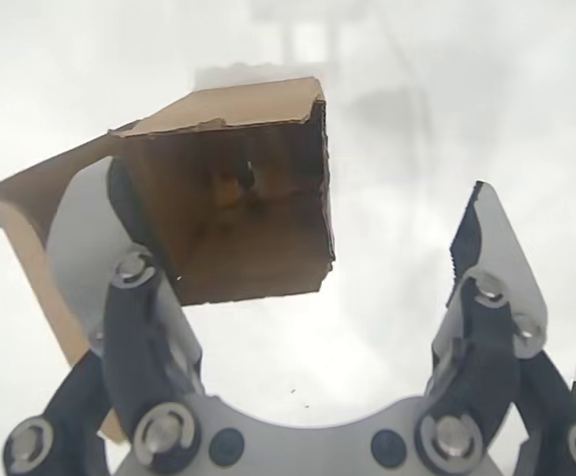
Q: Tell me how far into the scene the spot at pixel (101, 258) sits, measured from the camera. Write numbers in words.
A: eighty-seven millimetres
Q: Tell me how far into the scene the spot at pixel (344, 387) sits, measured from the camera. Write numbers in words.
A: three hundred thirty-nine millimetres
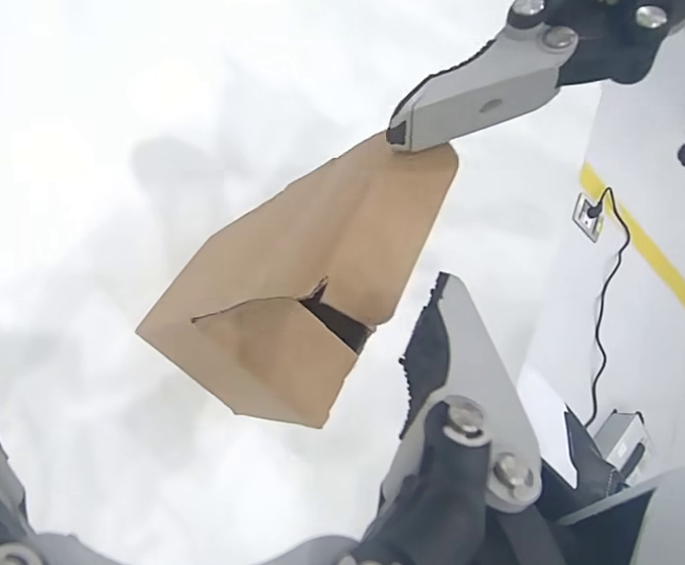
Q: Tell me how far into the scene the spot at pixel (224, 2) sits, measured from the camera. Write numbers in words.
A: three hundred thirty-three millimetres
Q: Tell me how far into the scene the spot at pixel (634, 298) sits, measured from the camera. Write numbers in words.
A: one thousand eight hundred nineteen millimetres
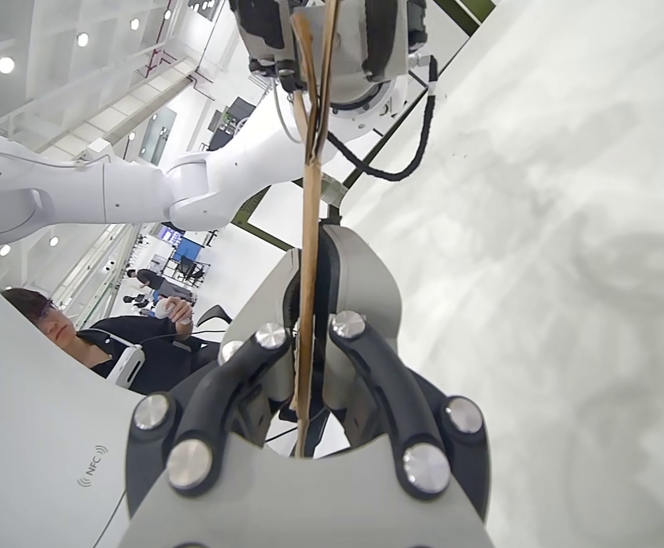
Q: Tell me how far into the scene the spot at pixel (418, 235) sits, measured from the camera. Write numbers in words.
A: four hundred two millimetres
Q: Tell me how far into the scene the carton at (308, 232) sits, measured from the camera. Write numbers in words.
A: one hundred three millimetres
